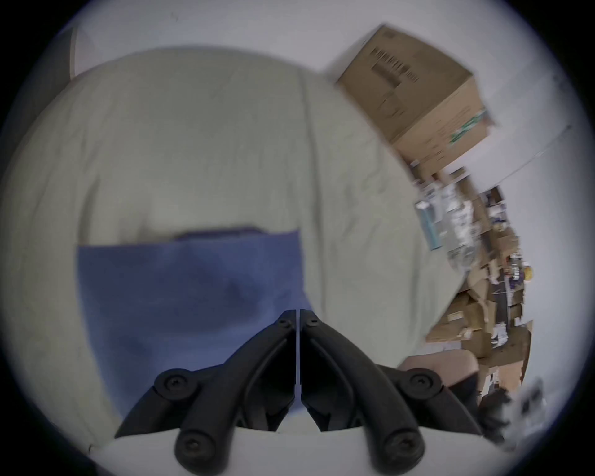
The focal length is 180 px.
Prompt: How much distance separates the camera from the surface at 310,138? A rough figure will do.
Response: roughly 32 centimeters

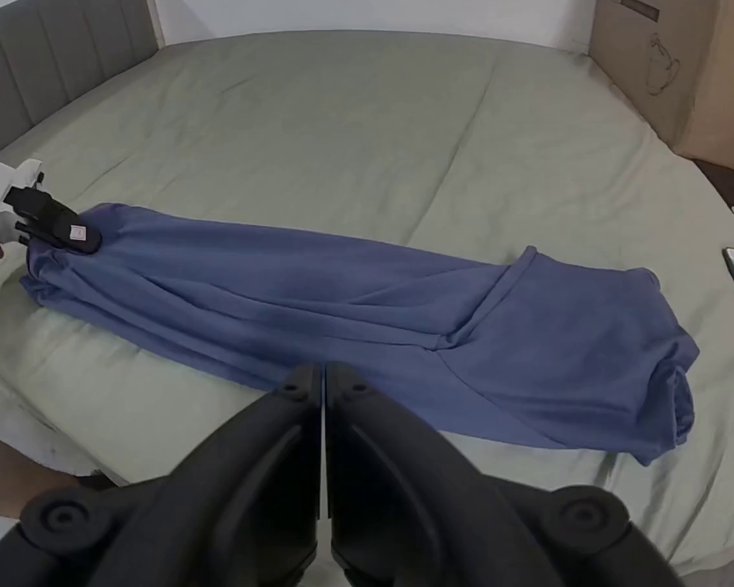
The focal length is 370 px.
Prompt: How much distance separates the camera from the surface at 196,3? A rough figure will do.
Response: roughly 91 centimeters

